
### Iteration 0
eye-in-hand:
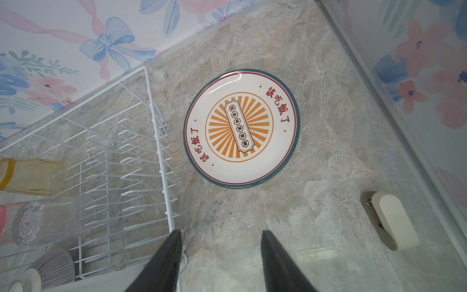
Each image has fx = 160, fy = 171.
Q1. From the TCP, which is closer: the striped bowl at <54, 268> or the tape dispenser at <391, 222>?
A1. the tape dispenser


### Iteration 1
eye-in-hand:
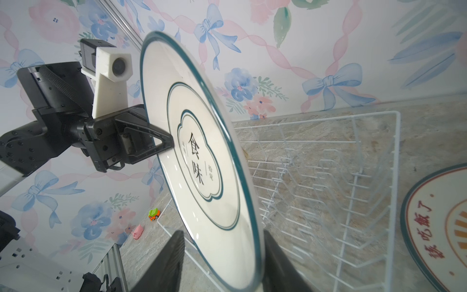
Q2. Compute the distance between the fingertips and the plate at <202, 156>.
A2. 6.1 centimeters


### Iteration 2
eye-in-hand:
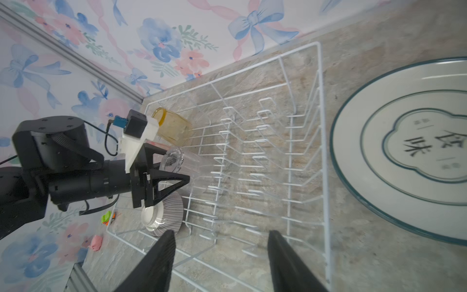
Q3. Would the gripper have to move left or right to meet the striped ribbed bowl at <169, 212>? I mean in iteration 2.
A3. left

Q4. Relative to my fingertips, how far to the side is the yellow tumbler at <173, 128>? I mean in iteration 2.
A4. 12.2 centimeters to the left

